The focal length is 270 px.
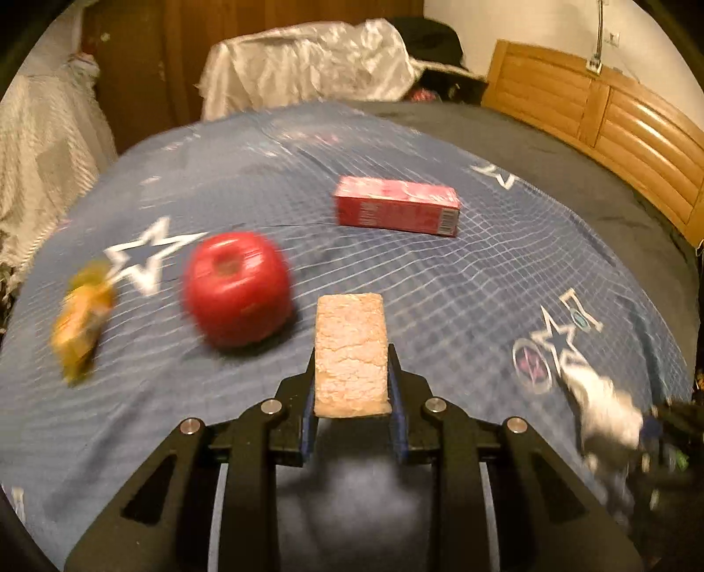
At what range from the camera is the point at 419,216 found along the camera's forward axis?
24.0 cm

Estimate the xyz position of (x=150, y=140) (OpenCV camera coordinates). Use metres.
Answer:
(-0.735, -0.545, 0.646)

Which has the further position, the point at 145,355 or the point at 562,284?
the point at 562,284

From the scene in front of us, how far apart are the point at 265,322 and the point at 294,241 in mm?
102

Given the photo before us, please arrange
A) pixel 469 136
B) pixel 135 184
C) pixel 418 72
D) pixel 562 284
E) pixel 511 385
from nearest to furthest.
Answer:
pixel 511 385 < pixel 562 284 < pixel 135 184 < pixel 469 136 < pixel 418 72

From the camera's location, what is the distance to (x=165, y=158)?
44.2cm

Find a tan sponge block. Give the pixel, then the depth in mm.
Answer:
(351, 352), 95 mm

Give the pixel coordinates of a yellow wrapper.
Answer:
(82,326)

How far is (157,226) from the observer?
253 mm

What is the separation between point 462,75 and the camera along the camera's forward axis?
1.02m

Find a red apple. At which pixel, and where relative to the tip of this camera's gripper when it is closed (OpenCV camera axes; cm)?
[238, 293], offset (-6.2, -3.4, 0.5)

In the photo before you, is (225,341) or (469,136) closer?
(225,341)

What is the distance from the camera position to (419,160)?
0.40 metres

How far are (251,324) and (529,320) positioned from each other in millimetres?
195

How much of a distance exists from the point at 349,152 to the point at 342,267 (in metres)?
0.30

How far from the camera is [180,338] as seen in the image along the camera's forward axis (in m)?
0.15

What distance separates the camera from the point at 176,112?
1.19m

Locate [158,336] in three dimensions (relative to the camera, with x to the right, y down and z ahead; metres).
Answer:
(-0.138, 0.032, 0.153)

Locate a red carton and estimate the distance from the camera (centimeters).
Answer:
(396, 211), 24.1 centimeters

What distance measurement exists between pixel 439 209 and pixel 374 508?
23.4cm

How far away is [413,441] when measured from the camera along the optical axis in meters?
0.06
